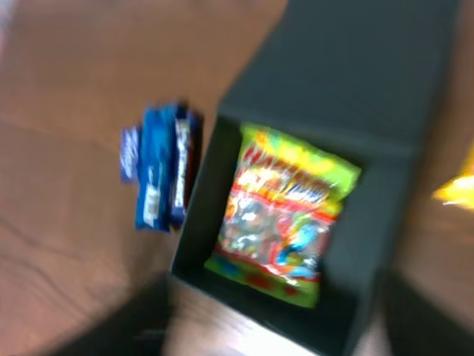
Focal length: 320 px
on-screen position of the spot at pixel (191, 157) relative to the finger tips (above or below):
above
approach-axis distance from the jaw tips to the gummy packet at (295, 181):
24.1 cm
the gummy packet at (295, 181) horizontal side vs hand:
right
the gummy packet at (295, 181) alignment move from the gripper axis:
2.4 cm right, 7.7 cm down
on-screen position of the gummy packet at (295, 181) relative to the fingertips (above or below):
above
